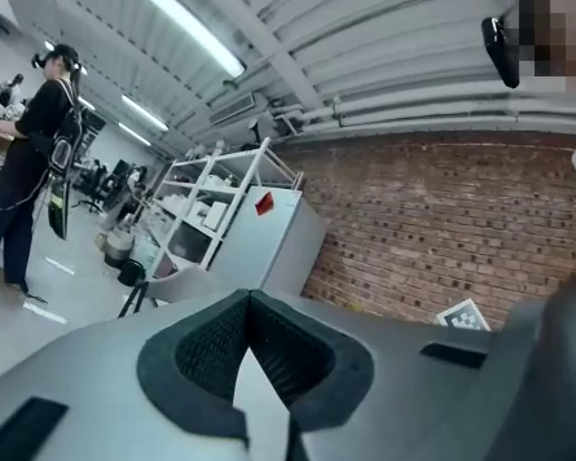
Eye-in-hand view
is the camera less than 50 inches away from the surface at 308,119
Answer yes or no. No.
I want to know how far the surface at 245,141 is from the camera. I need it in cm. 297.3 centimetres.
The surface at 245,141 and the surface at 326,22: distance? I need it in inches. 85.4 inches.
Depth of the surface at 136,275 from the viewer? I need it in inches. 72.7 inches.
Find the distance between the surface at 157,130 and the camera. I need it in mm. 3774 millimetres.
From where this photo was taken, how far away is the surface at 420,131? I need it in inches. 61.8 inches.
